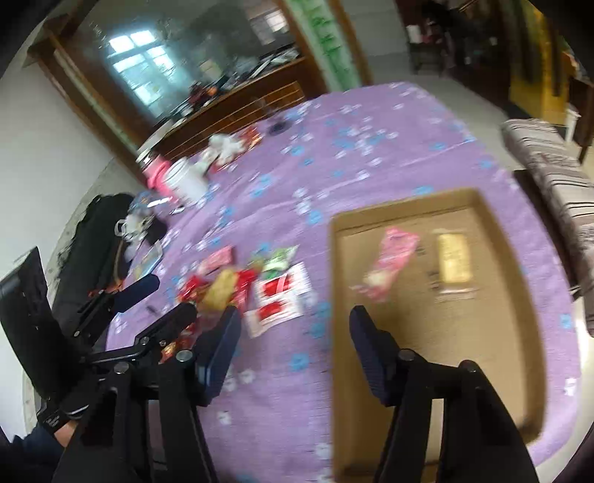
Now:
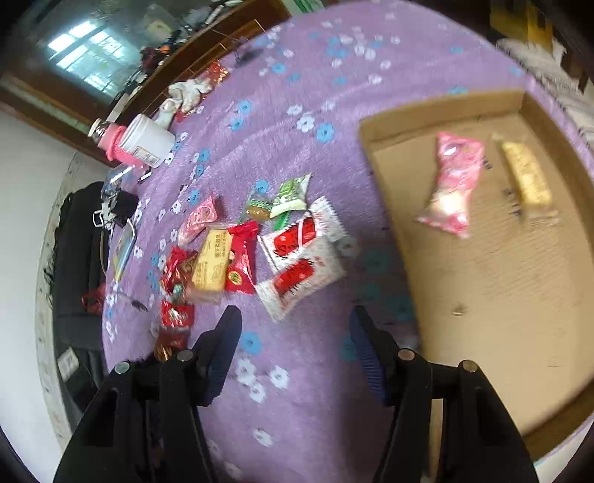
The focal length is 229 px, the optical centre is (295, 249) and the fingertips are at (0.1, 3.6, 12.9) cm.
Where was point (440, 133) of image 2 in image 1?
[391, 227]
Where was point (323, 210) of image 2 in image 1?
[299, 271]
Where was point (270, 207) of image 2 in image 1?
[267, 263]
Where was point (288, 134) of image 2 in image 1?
[289, 213]
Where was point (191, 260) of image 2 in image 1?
[205, 287]
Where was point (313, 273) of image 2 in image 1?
[283, 310]
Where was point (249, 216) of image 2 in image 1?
[252, 266]
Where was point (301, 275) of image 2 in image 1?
[276, 309]
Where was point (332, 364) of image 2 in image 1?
[284, 372]
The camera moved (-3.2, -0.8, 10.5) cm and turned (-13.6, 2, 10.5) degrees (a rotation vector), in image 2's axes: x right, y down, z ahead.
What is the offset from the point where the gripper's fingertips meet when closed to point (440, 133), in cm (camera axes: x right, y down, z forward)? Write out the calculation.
Same point in image 1: (391, 227)
Lens distortion: too large to triangulate
Depth by eye ≈ 15.2 cm
Right of the camera ≈ 12.9 cm
Down from the camera ≈ -10.3 cm
From the fingertips = (right, down, depth) − fingertips = (12.9, -10.3, 15.2) − (0.1, 3.6, 12.9) = (12.8, -13.9, 2.3) cm
If I closed now, would that point be between the fingertips? no
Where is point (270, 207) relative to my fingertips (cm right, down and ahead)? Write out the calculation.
Same point in image 1: (267, 263)
Lens distortion: too large to triangulate
Depth by eye ≈ 21.2 cm
Right of the camera = (x − centre x) × depth ÷ focal length = (270 − 295) × 21.2 ÷ 229 = -2.3 cm
Down from the camera = (y − centre y) × depth ÷ focal length = (207 − 249) × 21.2 ÷ 229 = -3.9 cm
From the fingertips = (right, down, depth) − fingertips = (-2.3, -3.9, 21.2) − (0.1, 3.6, 12.9) = (-2.4, -7.5, 8.3) cm
If I closed now, would that point be between the fingertips? no
